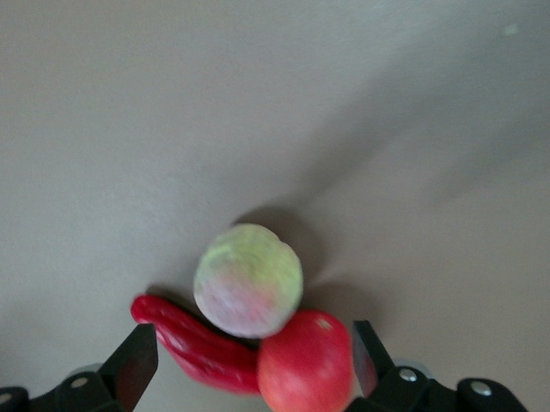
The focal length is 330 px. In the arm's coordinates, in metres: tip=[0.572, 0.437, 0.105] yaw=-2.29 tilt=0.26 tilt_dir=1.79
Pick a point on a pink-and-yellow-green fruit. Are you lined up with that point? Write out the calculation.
Pink-and-yellow-green fruit: pixel (249, 279)
Where the gripper would land: (273, 269)
Offset right in the picture: about -0.014 m
Offset up in the picture: about -0.003 m
Picture right, in the arm's axes = (cos(yaw), sin(yaw)) = (cos(-2.29), sin(-2.29)) = (-0.659, -0.752)
Picture up, in the arm's axes = (-sin(yaw), cos(yaw)) = (0.752, -0.659)
Move = offset right * picture right + offset up * picture up = -0.014 * (-0.659, -0.752) + (-0.003) * (0.752, -0.659) = (0.007, 0.013) m
Goal = tip + move = (0.572, 0.437) + (0.007, 0.013) = (0.579, 0.450) m
Distance to move = sqrt(0.007^2 + 0.013^2) = 0.015 m
Lined up (within 0.02 m)? 0.015 < 0.02, so yes
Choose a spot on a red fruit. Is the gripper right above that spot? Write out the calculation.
Red fruit: pixel (304, 360)
Where the gripper would land: (273, 269)
Offset right in the picture: about 0.022 m
Offset up in the picture: about -0.062 m
Picture right, in the arm's axes = (cos(yaw), sin(yaw)) = (cos(-2.29), sin(-2.29)) = (-0.659, -0.752)
Picture up, in the arm's axes = (-sin(yaw), cos(yaw)) = (0.752, -0.659)
Move = offset right * picture right + offset up * picture up = 0.022 * (-0.659, -0.752) + (-0.062) * (0.752, -0.659) = (-0.061, 0.024) m
Goal = tip + move = (0.572, 0.437) + (-0.061, 0.024) = (0.511, 0.461) m
Distance to move = sqrt((-0.061)^2 + 0.024^2) = 0.066 m
Lined up (within 0.02 m)? 0.066 >= 0.02, so no
